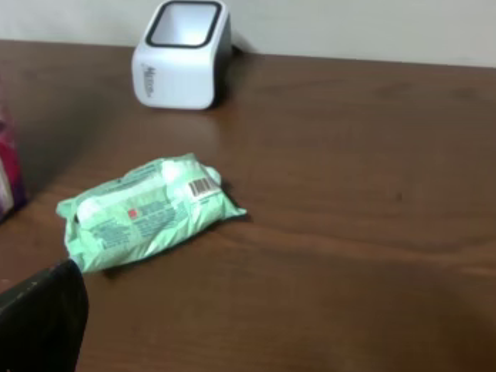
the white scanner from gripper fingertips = 411 mm
